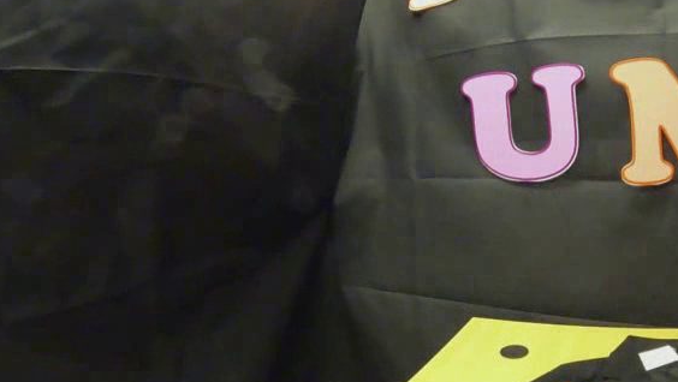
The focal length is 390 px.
distance from camera to the spot at pixel 676,321 - 48.9 centimetres.
Distance (the spot at pixel 260,298, the spot at pixel 305,200) - 28.1 centimetres.
the spot at pixel 274,63 camera range - 82.1 centimetres.
distance from the spot at pixel 274,63 to the spot at pixel 541,67 - 59.5 centimetres.
the spot at pixel 305,200 depth estimate - 90.5 centimetres.
camera depth of the spot at pixel 295,269 - 85.3 centimetres.
lens-to-spot at pixel 260,298 distance - 76.4 centimetres.
3D dist the spot at pixel 676,321 to the spot at pixel 295,269 - 84.0 centimetres.
